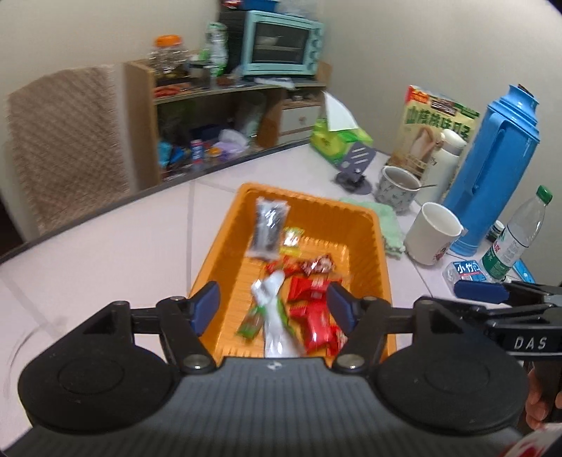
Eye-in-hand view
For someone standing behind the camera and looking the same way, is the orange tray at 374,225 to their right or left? right
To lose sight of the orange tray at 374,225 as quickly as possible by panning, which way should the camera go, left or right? left
